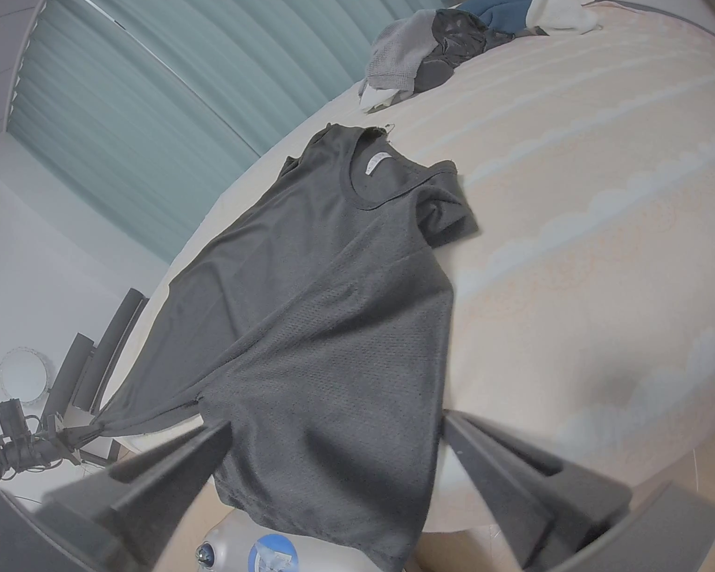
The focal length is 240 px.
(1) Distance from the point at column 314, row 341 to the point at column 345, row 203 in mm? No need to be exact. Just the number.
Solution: 141
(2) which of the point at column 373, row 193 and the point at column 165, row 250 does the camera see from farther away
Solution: point at column 165, row 250
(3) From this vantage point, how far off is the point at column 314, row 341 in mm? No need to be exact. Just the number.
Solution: 129
